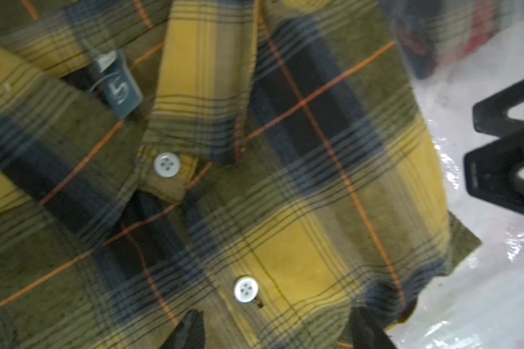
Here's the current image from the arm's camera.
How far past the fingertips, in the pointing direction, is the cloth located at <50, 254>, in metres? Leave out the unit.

0.041

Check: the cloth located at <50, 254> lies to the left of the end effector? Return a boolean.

true

